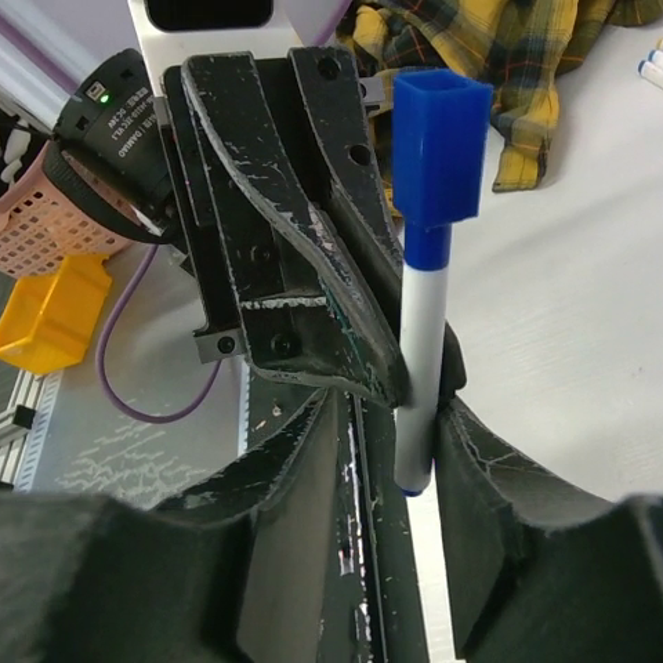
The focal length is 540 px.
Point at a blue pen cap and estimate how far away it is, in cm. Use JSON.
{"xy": [441, 107], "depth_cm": 8.0}
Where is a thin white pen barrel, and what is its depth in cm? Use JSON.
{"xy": [423, 316], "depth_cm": 10.7}
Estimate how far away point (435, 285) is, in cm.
10.2
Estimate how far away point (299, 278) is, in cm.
16.3
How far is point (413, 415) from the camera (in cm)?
12.2
